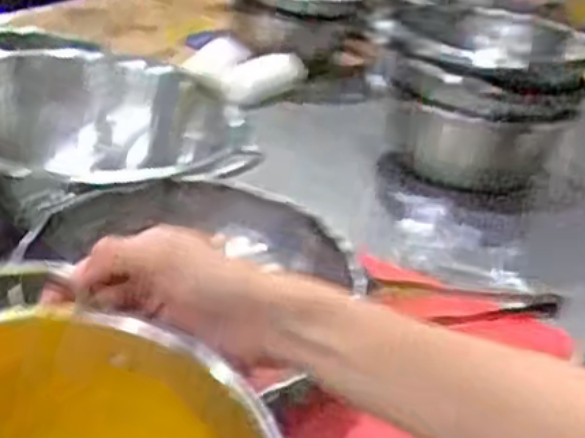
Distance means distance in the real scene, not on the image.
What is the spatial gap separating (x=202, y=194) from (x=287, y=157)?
377mm

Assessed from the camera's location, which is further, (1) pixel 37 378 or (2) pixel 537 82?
(2) pixel 537 82

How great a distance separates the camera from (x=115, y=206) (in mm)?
851

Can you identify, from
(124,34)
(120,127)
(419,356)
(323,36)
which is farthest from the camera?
(124,34)

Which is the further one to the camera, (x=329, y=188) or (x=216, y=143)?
(x=329, y=188)

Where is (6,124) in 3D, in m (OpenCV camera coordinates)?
(-0.316, -0.104, 1.011)

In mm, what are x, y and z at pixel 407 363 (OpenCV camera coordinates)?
(55, 69, 454)

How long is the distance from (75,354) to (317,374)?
13.0 centimetres

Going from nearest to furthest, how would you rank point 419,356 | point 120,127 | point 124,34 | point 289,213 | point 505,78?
point 419,356 → point 289,213 → point 120,127 → point 505,78 → point 124,34

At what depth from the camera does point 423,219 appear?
1103 mm

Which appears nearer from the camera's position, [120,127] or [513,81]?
[120,127]

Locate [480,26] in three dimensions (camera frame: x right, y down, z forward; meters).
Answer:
(0.268, -0.276, 1.376)

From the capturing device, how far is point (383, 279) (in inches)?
37.37

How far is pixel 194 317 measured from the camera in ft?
1.512

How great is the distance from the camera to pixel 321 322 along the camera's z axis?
45.7cm

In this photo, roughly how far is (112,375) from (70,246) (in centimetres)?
39.7

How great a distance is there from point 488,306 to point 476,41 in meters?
0.549

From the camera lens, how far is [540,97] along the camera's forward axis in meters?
1.188

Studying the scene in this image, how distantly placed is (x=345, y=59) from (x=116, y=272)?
117.6cm

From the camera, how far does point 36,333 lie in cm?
48.3

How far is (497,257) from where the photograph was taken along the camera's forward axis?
1.157 m

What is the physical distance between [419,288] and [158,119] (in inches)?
13.71

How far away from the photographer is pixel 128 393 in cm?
49.8
